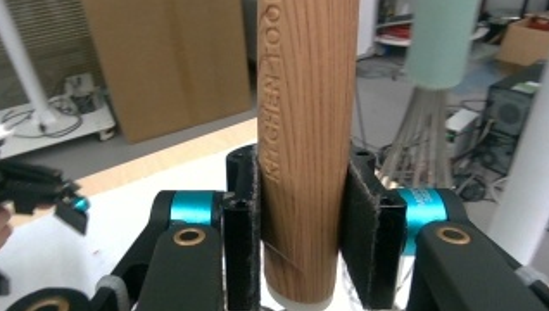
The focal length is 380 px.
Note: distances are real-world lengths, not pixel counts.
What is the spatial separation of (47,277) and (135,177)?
0.727 ft

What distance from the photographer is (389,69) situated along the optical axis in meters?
2.592

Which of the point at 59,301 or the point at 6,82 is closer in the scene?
the point at 59,301

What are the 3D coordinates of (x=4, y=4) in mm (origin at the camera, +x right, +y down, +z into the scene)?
(-1306, -731, 1758)

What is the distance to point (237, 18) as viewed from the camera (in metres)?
1.929

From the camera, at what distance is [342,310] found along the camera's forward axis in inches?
15.46

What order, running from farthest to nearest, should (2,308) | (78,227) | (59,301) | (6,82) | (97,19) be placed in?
(6,82)
(97,19)
(2,308)
(78,227)
(59,301)

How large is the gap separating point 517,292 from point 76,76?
2.620 metres

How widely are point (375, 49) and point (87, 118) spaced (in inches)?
78.18

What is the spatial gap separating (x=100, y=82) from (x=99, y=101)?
264 millimetres

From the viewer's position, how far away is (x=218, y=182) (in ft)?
1.948

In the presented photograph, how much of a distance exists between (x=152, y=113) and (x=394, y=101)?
1.359 metres

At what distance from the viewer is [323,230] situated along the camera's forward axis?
3.69 inches

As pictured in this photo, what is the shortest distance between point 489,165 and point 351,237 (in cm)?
173.0

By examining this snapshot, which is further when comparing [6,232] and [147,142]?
[147,142]

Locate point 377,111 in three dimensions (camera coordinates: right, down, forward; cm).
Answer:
(57.3, -24.6, 213.3)

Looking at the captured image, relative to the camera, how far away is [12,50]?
5.981 ft

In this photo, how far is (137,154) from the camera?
6.089 feet

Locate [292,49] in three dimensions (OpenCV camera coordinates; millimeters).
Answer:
(4, -23, 81)

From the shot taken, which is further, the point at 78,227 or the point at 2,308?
the point at 2,308

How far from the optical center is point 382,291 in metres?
0.081

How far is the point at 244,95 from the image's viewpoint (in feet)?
7.117

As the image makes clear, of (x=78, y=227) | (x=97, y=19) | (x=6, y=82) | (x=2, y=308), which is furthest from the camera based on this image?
(x=6, y=82)
